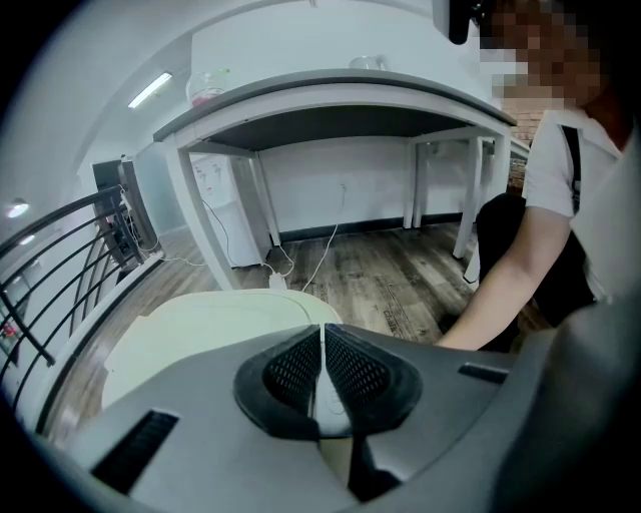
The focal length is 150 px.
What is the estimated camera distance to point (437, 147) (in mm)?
794

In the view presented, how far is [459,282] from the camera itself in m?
0.605

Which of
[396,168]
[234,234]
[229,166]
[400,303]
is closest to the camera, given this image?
[400,303]

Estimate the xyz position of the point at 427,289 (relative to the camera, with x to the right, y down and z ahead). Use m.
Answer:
(0.499, 0.179, 0.618)

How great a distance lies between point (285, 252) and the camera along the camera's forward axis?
1092 mm

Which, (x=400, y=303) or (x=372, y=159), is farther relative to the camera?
(x=372, y=159)

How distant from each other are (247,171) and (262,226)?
38.7cm

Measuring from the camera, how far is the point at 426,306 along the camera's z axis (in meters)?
0.540

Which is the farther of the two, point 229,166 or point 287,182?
point 287,182

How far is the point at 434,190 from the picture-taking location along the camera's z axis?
1060 mm

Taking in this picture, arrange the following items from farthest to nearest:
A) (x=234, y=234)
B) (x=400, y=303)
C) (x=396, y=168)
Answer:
(x=396, y=168), (x=234, y=234), (x=400, y=303)

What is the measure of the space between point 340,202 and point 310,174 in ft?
0.973

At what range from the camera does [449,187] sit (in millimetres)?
1040

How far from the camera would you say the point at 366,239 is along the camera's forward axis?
110.9cm

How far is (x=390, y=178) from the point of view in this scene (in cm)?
103.2

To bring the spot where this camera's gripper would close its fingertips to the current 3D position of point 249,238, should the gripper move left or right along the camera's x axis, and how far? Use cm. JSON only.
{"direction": "left", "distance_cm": 44.1}

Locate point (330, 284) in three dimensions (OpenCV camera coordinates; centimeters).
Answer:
(4.6, 16.6, 75.2)

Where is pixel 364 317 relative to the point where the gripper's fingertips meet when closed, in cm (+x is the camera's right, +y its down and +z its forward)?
(16.1, 20.5, 44.5)

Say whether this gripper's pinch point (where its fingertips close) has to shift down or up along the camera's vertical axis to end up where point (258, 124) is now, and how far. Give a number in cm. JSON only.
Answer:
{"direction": "up", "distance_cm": 45.4}

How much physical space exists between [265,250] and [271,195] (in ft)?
1.346

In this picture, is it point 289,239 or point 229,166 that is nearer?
point 229,166

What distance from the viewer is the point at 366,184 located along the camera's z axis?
1.053m

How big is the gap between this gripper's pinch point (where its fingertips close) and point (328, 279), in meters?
0.684

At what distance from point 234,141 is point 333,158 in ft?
2.141

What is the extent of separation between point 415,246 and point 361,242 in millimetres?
378

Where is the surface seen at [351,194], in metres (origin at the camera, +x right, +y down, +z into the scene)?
(0.226, -0.421, 1.088)

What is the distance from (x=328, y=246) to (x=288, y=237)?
0.352m
